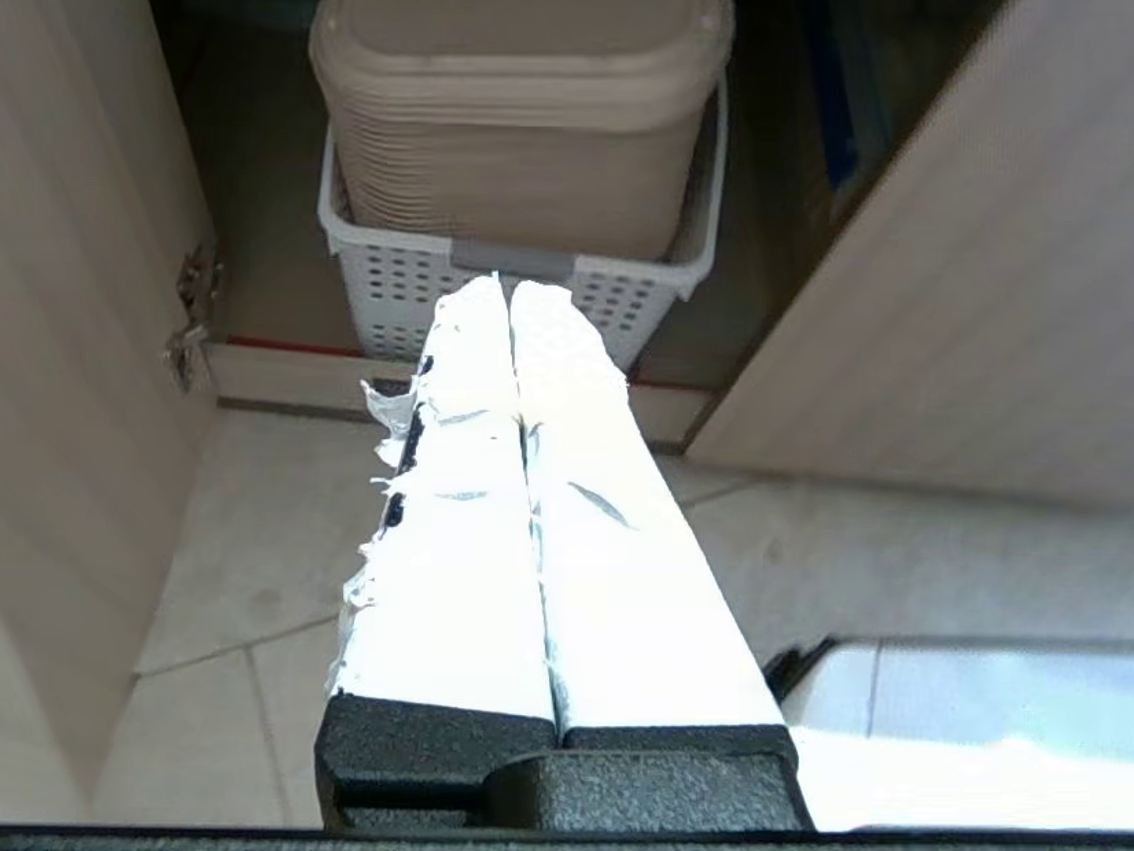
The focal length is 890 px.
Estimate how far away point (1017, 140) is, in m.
0.400
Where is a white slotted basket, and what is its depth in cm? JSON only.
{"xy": [404, 269], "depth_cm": 60.8}
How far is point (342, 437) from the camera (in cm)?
80.1
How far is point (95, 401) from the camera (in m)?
0.509
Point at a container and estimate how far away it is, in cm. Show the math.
Location: (519, 56)
Endpoints: (311, 55), (703, 106)
Size in pixels = sqrt((703 - 311)^2 + (106 - 55)^2) = 395 px
Actual size ≈ 22.6 cm
Distance = focal length * actual size / size in pixels = 890 * 22.6 / 395 = 50.9 cm
